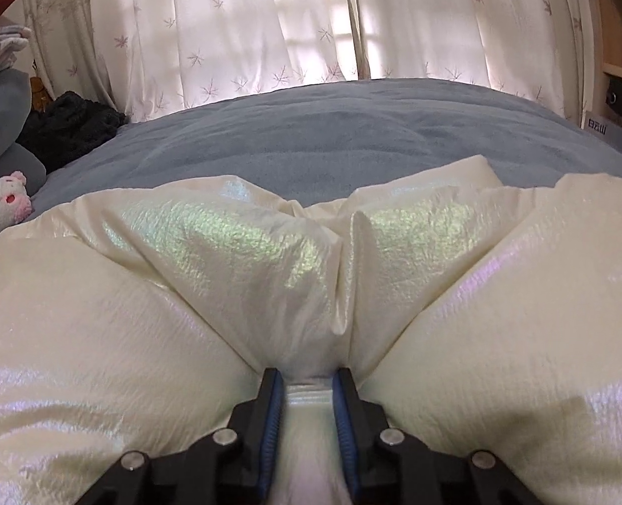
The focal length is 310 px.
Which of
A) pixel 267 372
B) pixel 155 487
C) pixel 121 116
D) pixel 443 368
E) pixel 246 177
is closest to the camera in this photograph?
pixel 155 487

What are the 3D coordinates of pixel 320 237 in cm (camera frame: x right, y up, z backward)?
(0.4, 0.6, -13.3)

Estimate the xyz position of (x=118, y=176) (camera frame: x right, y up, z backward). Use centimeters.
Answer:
(-32.0, 14.0, -43.3)

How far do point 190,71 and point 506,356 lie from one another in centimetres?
128.9

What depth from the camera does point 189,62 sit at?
37.55 inches

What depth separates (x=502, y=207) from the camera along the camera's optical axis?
0.13 m

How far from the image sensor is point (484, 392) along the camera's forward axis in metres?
0.08

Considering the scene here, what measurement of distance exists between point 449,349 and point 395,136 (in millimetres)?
331

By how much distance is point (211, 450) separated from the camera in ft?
0.21

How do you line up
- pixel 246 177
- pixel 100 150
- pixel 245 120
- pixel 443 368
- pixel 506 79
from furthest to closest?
1. pixel 506 79
2. pixel 100 150
3. pixel 245 120
4. pixel 246 177
5. pixel 443 368

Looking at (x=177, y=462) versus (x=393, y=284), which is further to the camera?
(x=393, y=284)

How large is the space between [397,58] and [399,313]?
112.2 cm

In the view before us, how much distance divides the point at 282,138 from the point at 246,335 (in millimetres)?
327

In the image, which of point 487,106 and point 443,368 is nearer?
point 443,368

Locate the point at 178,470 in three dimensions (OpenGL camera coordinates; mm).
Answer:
(-35, -55, -59)

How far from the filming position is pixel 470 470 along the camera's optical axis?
0.06m

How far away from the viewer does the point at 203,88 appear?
1.03m

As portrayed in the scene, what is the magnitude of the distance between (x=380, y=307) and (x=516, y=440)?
0.07 m

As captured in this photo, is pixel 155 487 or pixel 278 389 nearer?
pixel 155 487

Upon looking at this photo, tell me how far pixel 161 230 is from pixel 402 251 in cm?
11.0

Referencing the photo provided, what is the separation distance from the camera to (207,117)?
25.32 inches

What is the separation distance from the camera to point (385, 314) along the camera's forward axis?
11.9 centimetres

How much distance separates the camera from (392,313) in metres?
0.12
